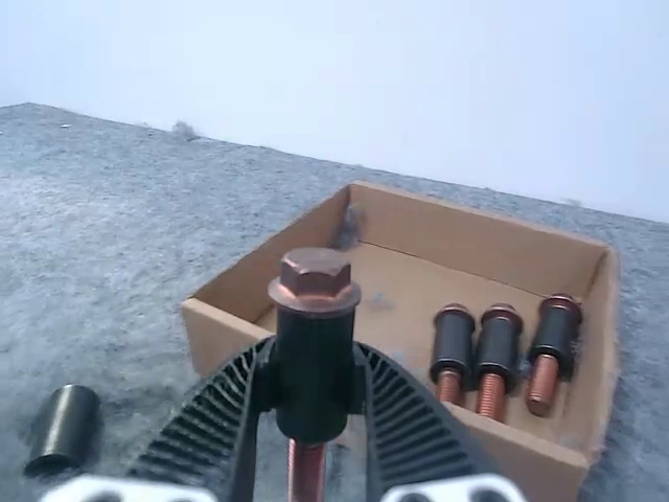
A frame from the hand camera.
Prompt: How far is the sleeve at <63, 429> from where the picture was taken?
Response: 6.8in

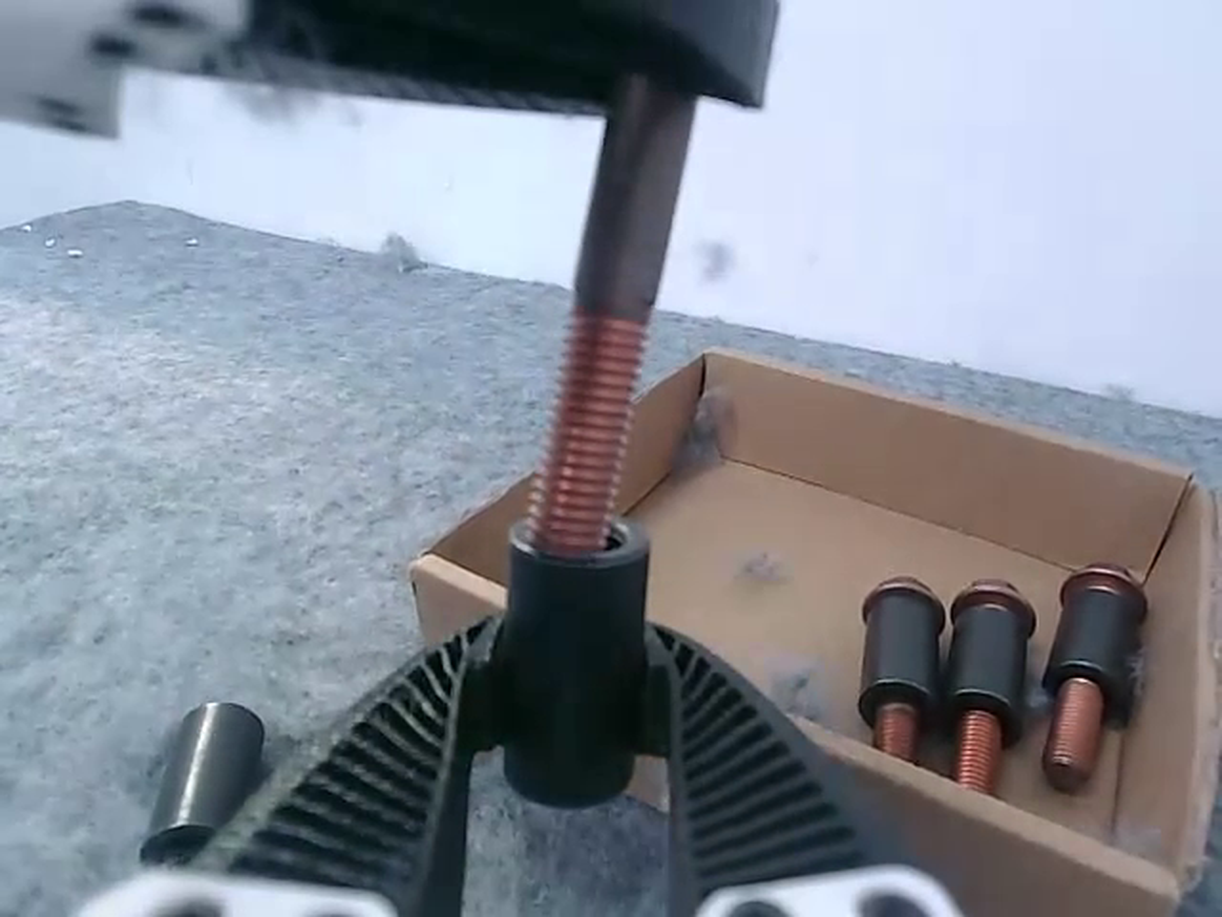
Prompt: How far is the cardboard box at <953, 470> from where the picture was taken?
Response: 10.5in

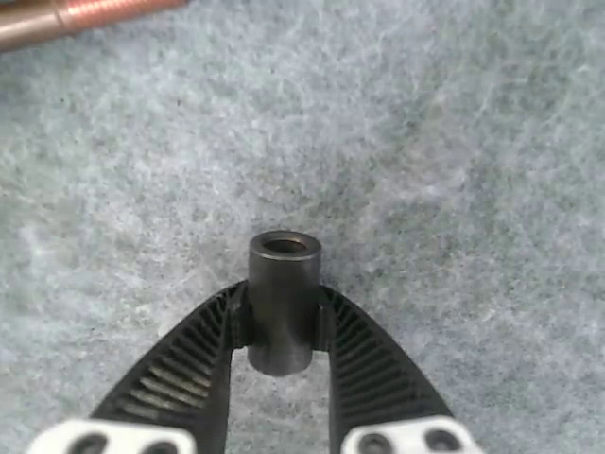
Prompt: How far is the upright sleeve at <285, 270> from where the picture was taken?
Response: 4.2in

